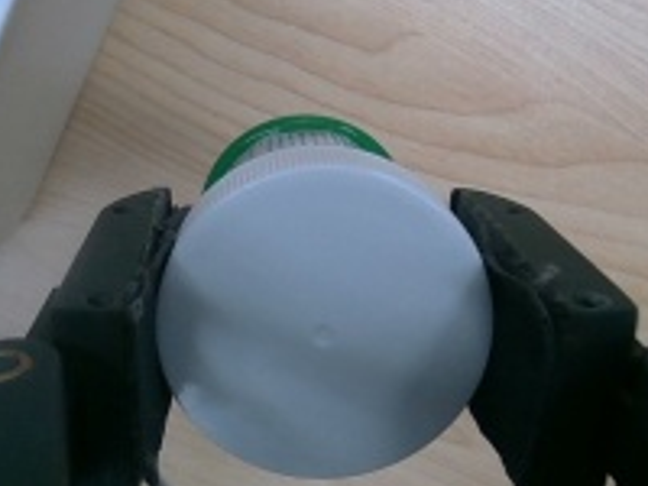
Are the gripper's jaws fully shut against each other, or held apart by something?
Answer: Held apart by an object
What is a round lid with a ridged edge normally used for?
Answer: It is used to close a container such as a bottle or jar.
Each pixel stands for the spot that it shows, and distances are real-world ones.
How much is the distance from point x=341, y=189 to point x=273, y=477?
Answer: 24.2 cm
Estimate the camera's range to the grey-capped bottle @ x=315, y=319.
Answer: 8.7 cm
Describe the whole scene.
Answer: Two dark gripper fingers are on either side of a round, pale grey-white lid with ridged edges. Something with a green rim shows behind the lid. The background is a light surface with a wood grain pattern, with a pale object or edge at the upper left.
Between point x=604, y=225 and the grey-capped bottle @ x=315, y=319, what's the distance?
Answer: 21.6 cm
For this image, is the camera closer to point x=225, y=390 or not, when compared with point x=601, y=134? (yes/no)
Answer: Yes
